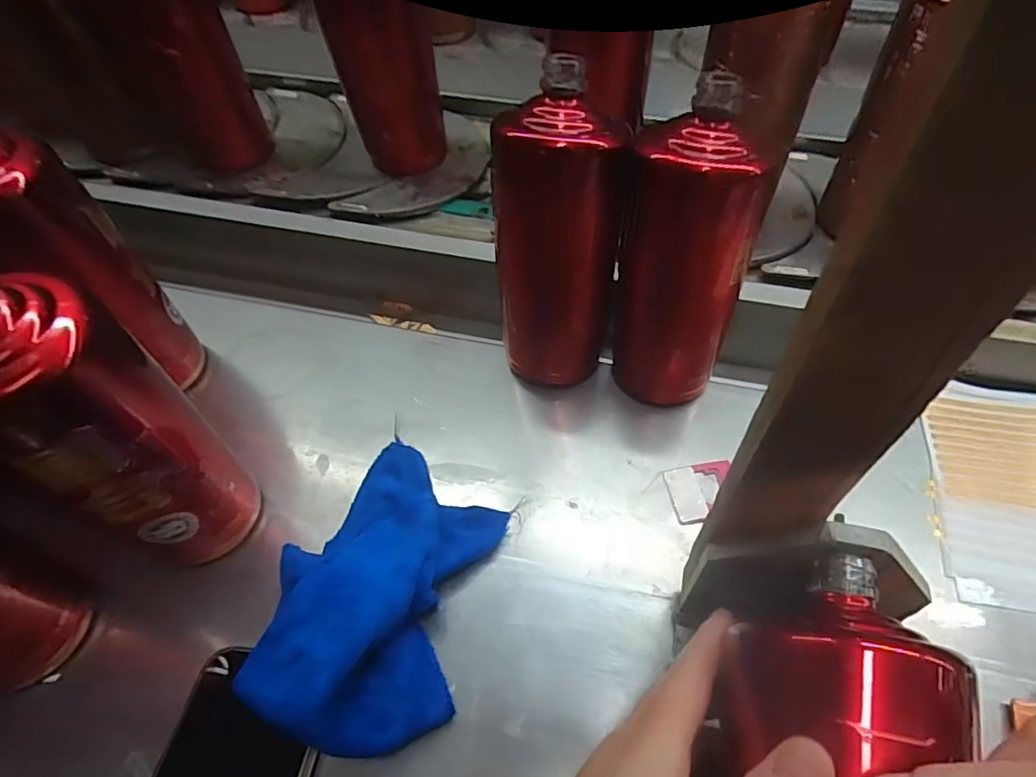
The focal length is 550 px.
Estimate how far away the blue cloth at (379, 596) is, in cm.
32.5
